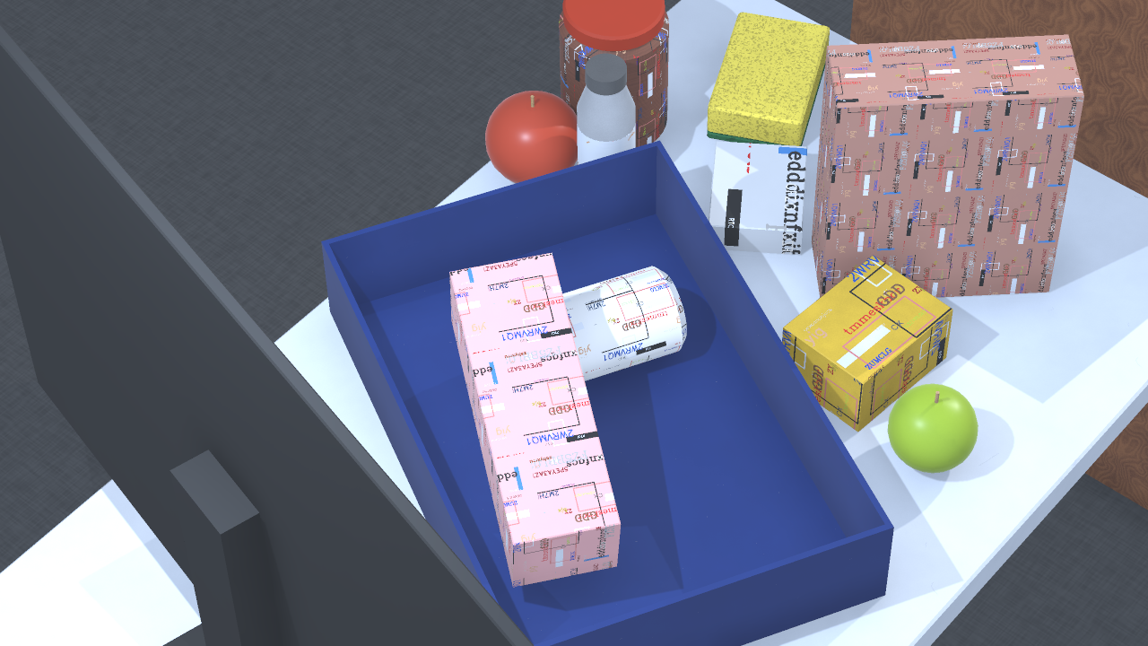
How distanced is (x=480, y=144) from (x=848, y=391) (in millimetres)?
1184

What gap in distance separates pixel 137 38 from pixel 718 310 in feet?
4.428

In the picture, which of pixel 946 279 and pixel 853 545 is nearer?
pixel 853 545

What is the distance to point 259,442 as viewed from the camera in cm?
140.6

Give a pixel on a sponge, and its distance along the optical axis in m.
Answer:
(768,81), 2.042 m

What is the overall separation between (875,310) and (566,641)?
1.183 ft

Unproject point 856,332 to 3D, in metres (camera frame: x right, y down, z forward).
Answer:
(0.195, 0.007, 1.847)

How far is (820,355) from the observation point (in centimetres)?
183.7

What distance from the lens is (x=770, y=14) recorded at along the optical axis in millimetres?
2140

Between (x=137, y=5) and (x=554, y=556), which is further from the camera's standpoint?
(x=137, y=5)

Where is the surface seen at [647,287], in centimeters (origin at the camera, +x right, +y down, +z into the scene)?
(5.1, -2.5, 186.0)

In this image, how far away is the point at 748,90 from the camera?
6.678 feet

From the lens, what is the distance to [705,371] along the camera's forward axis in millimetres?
1891

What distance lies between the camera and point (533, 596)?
5.792 feet

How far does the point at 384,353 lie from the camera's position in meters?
1.906

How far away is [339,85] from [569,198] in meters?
1.123

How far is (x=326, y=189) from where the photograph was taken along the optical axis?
2.913 meters
